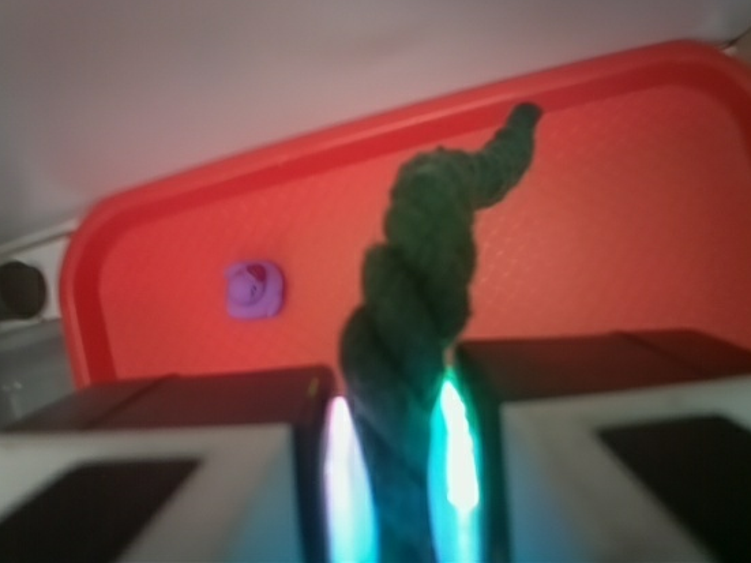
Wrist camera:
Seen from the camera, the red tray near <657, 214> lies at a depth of 22.2cm.
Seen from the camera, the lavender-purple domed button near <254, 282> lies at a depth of 22.8cm.
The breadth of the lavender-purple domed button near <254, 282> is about 2.8cm.
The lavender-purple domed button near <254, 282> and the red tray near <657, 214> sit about 20.7cm from each other.
